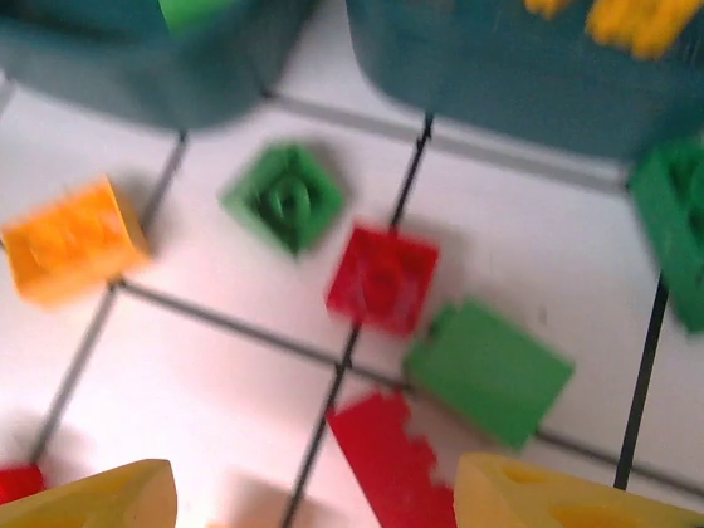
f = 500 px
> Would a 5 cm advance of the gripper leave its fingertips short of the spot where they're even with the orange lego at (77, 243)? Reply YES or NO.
YES.
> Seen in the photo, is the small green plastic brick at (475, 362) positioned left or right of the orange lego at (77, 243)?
right
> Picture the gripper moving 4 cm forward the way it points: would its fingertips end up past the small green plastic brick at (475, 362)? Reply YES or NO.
NO.
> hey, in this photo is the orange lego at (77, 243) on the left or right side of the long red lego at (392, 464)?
left
